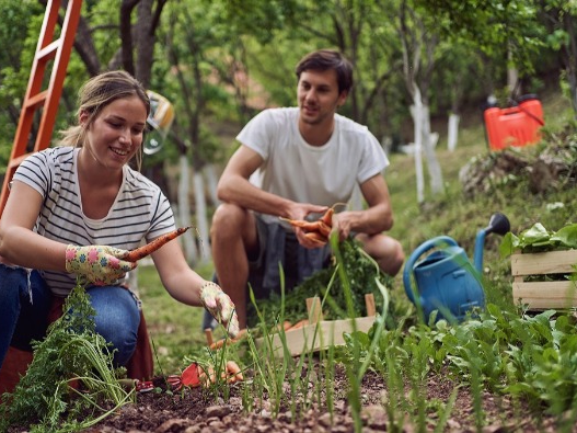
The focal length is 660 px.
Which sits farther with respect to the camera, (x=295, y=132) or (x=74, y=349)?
(x=295, y=132)

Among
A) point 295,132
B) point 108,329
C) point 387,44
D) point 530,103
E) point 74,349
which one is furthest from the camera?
point 387,44

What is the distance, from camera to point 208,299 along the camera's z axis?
231 cm

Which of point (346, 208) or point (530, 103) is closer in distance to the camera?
point (346, 208)

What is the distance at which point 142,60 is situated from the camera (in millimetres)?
4813

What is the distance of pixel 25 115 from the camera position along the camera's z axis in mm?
3732

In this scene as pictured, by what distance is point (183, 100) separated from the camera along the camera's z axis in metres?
14.9

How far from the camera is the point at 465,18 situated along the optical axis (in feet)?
13.5

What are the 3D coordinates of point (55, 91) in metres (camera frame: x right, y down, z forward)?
(-1.16, -0.62, 3.23)

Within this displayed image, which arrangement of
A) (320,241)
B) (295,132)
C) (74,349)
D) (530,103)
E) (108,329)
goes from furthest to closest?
(530,103) > (295,132) > (320,241) > (108,329) > (74,349)

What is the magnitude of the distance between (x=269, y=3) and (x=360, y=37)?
20.8 feet

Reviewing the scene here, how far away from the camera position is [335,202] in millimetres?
4054

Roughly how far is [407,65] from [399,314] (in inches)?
276

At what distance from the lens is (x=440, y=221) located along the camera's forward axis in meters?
6.54

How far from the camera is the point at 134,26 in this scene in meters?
6.03

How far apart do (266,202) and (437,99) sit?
23644mm

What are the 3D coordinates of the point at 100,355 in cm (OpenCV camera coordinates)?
(-59, 43, 202)

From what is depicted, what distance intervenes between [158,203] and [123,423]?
3.81 feet

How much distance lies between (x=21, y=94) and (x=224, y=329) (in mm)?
5600

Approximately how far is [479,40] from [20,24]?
5661mm

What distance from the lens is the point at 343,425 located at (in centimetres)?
149

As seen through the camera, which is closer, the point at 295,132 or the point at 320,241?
the point at 320,241

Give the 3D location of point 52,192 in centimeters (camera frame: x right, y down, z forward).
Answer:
(-90, -9, 247)
